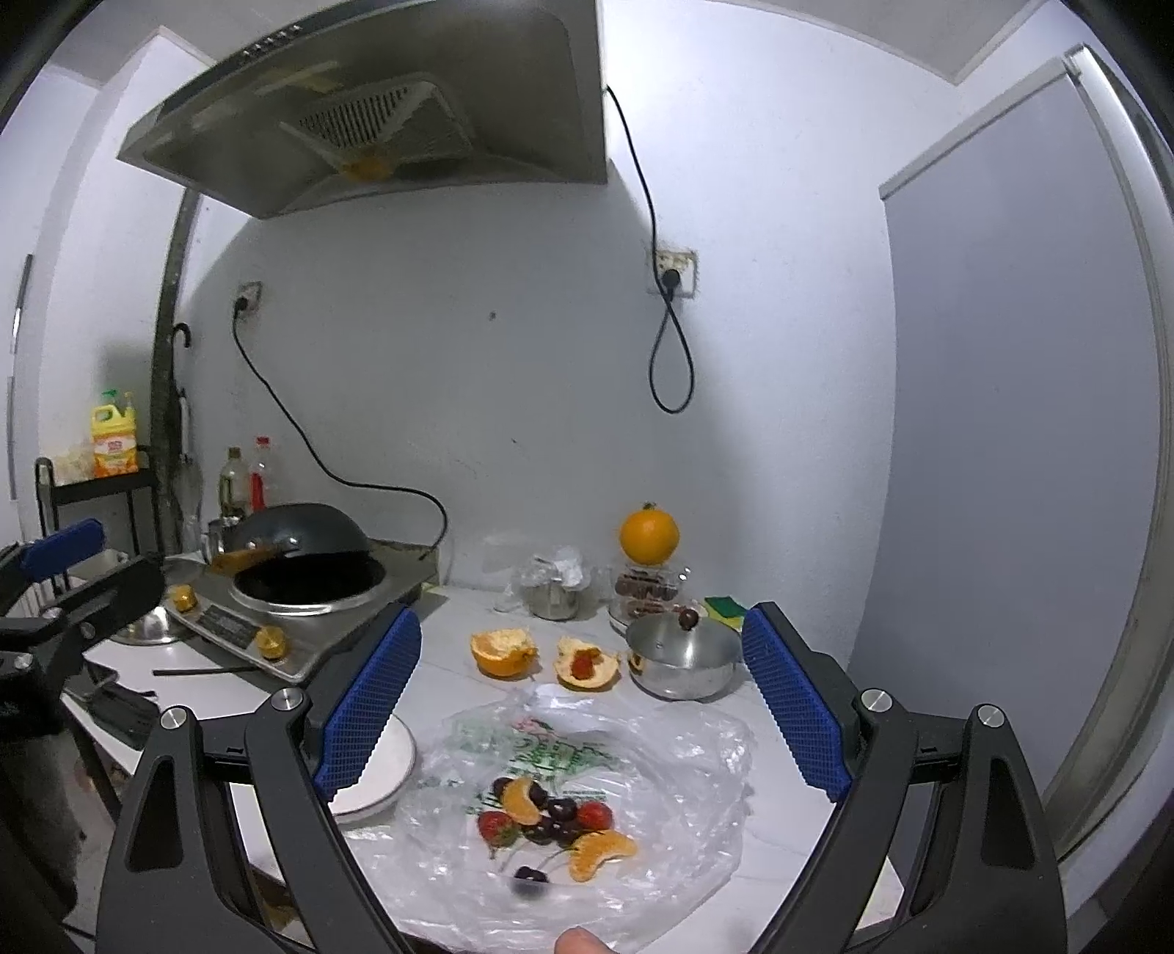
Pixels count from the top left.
What's the minimum gripper opening that fits around the whole orange? Report lengths in inches.
3.6 in
please estimate depth for the printed plastic bag at (670,770)
Report lengths in inches.
13.9 in
For the silver induction cooker and the red strawberry at (593,816), which is farther from the camera?
the silver induction cooker
Please estimate how far the silver induction cooker at (320,604) lies from the printed plastic bag at (670,770). Report lengths in inches.
19.0 in
